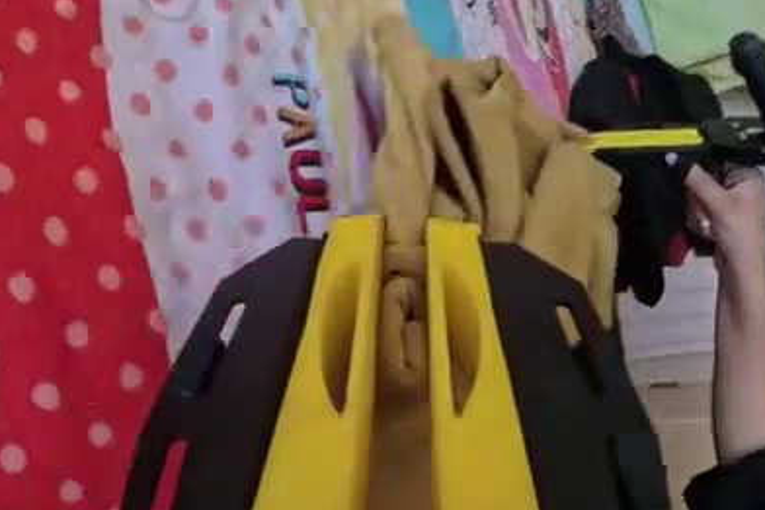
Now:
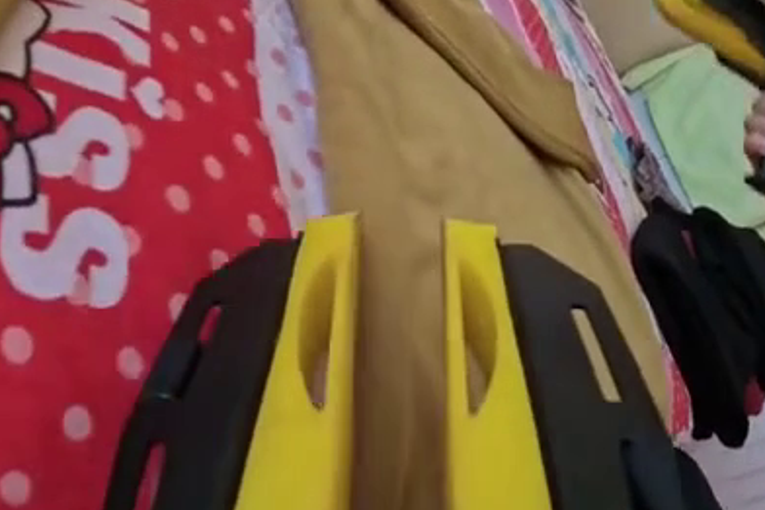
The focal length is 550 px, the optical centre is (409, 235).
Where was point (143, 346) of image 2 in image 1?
[22, 439]
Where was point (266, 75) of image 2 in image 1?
[116, 54]
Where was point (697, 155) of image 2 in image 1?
out of view
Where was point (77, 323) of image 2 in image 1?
out of view
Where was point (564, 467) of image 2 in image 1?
on the gripper
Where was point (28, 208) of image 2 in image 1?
out of view
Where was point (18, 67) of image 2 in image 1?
out of view
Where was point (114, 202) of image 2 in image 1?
out of view
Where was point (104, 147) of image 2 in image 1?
out of view
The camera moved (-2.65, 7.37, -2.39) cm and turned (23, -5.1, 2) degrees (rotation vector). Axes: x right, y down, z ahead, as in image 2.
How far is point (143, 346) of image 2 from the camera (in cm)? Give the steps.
Match in image 1: (22, 439)
Lens distortion: too large to triangulate
Depth by eye ≈ 11.8 cm
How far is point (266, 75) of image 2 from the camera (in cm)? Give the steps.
Match in image 1: (116, 54)
Lens distortion: too large to triangulate
Depth by eye ≈ 20.2 cm
